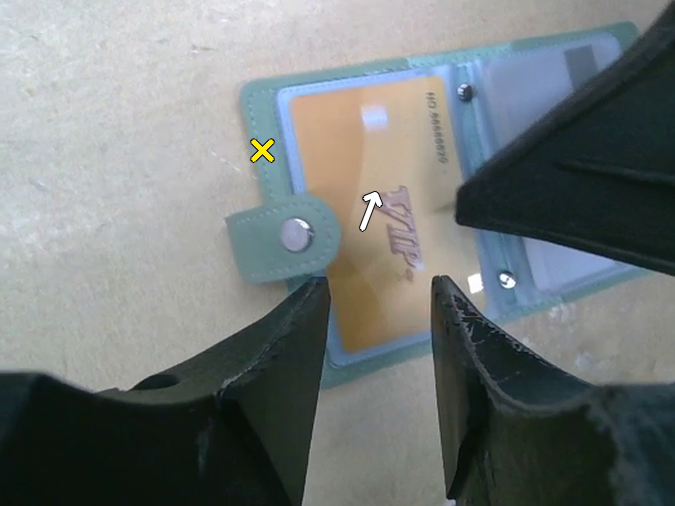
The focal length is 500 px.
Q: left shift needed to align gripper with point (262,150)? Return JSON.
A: {"value": true}
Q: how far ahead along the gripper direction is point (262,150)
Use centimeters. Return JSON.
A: {"value_cm": 4.2}
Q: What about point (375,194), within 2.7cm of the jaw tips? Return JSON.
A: {"value": false}
